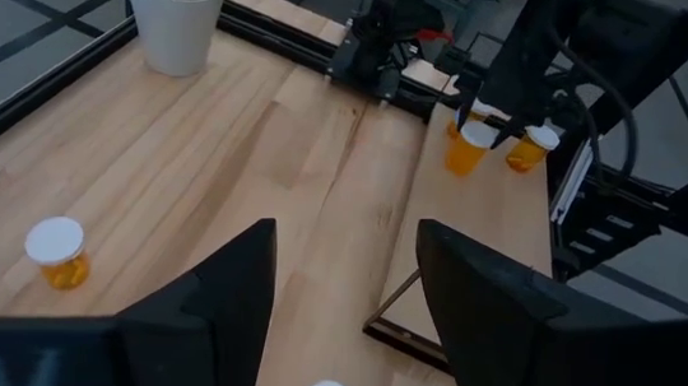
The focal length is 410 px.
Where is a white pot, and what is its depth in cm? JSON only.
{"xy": [175, 21], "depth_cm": 55.4}
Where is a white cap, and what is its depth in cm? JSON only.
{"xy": [52, 243], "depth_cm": 36.2}
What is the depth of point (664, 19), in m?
0.376
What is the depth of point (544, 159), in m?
0.677
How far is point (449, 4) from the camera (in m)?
2.461
